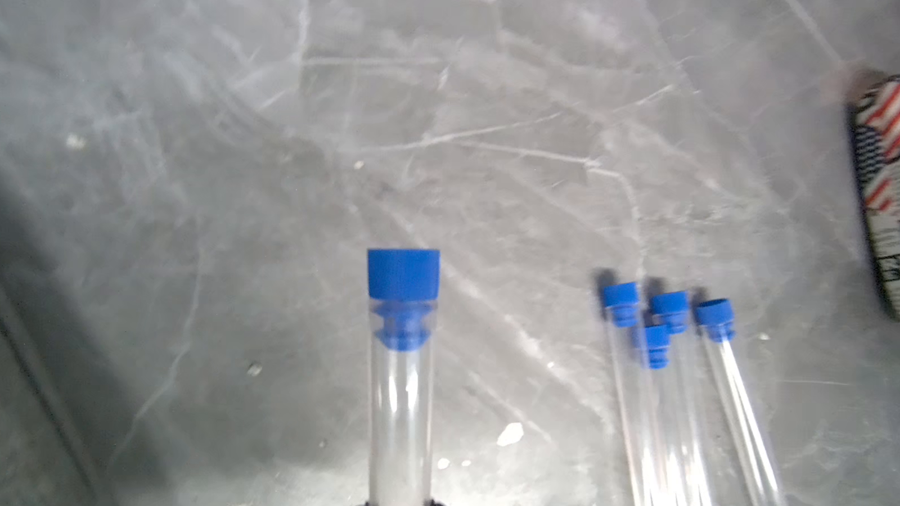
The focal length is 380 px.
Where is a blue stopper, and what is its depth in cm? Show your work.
Location: (714, 314)
Edge pixels: (712, 300), (719, 342)
Span in pixels = √((719 − 712)² + (342 − 300)²) = 43 px
True span ≈ 2.2 cm
Depth = focal length × true span / span in pixels = 380 × 2.2 / 43 = 19.4 cm
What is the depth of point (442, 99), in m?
0.183
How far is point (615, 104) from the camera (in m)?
0.209
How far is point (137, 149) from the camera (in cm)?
14.8
